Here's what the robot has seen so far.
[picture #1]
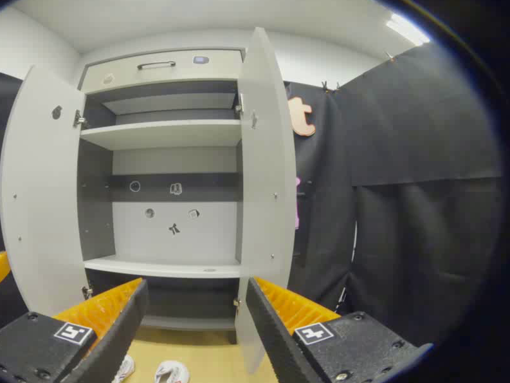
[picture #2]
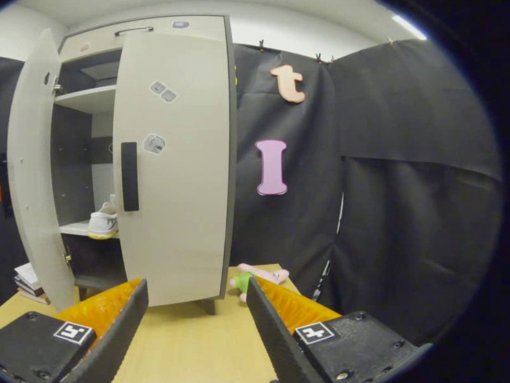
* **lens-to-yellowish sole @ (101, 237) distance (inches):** 15.4
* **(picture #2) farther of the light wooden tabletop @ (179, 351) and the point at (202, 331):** point at (202, 331)
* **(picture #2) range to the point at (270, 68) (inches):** 39.1
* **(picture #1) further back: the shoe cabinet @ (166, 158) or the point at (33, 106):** shoe cabinet @ (166, 158)
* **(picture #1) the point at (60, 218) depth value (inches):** 13.1
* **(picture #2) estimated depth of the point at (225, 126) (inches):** 17.9
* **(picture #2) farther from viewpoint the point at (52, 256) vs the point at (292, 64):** point at (292, 64)
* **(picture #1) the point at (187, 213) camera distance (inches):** 30.1
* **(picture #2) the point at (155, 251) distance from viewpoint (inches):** 15.0
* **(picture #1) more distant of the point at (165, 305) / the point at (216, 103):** point at (216, 103)
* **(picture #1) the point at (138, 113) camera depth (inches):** 27.6
